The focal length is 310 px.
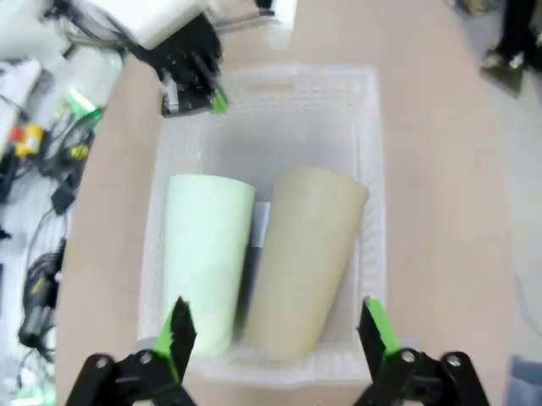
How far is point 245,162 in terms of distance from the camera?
0.36 metres

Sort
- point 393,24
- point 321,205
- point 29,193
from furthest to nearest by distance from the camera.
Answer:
point 29,193 > point 393,24 > point 321,205

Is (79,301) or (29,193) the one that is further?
(29,193)

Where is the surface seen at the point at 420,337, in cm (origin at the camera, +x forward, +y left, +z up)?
(27.5, -15.2, -12.7)

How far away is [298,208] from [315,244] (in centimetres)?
3.1

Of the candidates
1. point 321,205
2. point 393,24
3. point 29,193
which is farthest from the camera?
point 29,193

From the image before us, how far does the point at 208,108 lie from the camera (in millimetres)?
277

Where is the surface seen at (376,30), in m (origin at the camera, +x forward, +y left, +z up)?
(0.394, -0.158, 0.283)

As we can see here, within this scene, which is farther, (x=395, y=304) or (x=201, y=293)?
(x=395, y=304)

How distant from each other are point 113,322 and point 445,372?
1.211 ft

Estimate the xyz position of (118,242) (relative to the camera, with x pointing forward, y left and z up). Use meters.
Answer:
(0.363, 0.199, -0.036)

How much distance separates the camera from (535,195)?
1.06 metres

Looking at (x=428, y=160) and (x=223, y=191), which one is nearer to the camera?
(x=223, y=191)

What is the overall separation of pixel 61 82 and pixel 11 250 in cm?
43.7

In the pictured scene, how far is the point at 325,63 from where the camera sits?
39.0 cm

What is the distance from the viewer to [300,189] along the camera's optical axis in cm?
23.7

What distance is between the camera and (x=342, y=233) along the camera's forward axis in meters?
0.24

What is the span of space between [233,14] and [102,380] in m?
0.55

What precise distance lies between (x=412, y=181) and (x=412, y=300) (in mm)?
132

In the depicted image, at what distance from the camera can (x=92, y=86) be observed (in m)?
0.57

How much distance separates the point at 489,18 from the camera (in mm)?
1431

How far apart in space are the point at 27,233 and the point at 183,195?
2.047 feet

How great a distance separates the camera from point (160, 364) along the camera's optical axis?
0.09 metres
